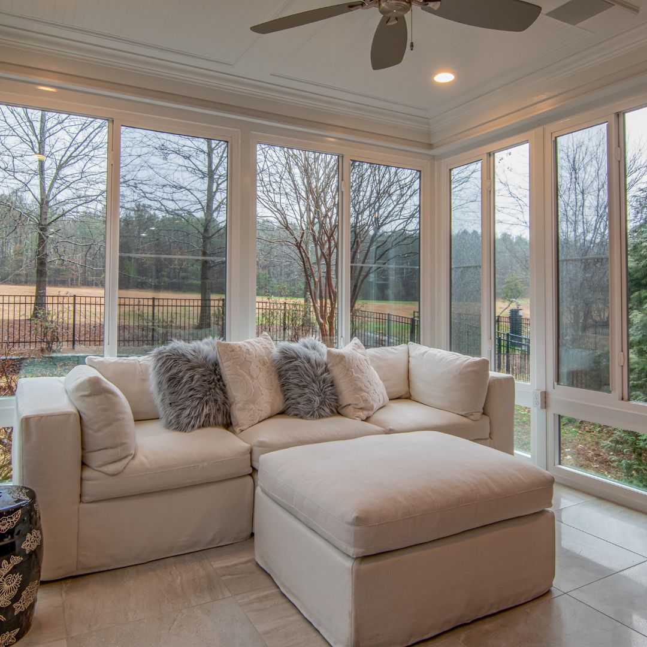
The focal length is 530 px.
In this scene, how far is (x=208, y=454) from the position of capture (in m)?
2.52

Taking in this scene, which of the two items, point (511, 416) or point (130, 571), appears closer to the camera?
point (130, 571)

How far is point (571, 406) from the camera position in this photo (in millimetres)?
3395

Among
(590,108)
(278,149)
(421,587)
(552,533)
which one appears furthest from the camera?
(278,149)

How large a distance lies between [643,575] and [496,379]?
4.47 feet

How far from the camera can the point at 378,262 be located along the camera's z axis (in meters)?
4.31

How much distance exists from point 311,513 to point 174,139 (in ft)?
8.76

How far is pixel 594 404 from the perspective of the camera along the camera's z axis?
10.7 feet

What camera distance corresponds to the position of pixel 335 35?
289cm

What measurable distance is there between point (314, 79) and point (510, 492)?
2.82 metres

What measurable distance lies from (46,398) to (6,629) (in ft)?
3.16

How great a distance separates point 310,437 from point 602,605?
1.46 m

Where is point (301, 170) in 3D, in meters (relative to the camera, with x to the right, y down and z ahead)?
(-0.16, -1.15, 3.98)

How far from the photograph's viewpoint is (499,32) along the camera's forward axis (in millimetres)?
2883

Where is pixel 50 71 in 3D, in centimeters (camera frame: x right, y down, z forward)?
(-157, -145, 303)

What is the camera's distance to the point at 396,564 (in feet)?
5.73

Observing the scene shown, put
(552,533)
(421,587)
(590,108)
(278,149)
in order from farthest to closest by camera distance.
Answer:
(278,149)
(590,108)
(552,533)
(421,587)

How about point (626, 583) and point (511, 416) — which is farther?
point (511, 416)

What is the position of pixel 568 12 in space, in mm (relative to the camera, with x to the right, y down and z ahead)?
(1173, -1485, 2521)

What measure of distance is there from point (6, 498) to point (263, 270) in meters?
2.28

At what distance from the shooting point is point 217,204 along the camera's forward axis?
364 cm

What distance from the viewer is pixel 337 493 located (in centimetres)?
184

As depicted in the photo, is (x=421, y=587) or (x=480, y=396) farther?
(x=480, y=396)
